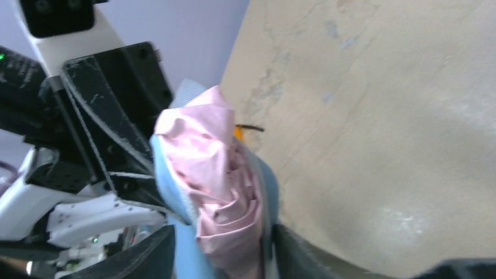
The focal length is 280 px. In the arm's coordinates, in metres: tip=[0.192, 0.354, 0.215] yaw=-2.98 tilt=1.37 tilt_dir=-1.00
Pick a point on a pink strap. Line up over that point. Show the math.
Pink strap: pixel (209, 170)
Going straight down, the gripper lands at: (435, 240)
Error right in the image: about 0.042 m, ignoring height (the point only appears left of the landing spot because of the viewpoint)
Error up in the image: about 0.013 m
Image right, in the arm's axes = (cos(yaw), sin(yaw)) = (cos(-2.98), sin(-2.98)) = (-0.987, -0.161)
Image up, in the arm's axes = (-sin(yaw), cos(yaw)) = (0.161, -0.987)
Move = error right * image right + error up * image up = 0.042 * (-0.987, -0.161) + 0.013 * (0.161, -0.987) = (-0.039, -0.020) m
New position = tip + move = (0.192, 0.354) + (-0.039, -0.020) = (0.153, 0.334) m
Distance to move = sqrt((-0.039)^2 + (-0.020)^2) = 0.044 m
Already lined up (within 0.02 m)? 0.044 >= 0.02, so no
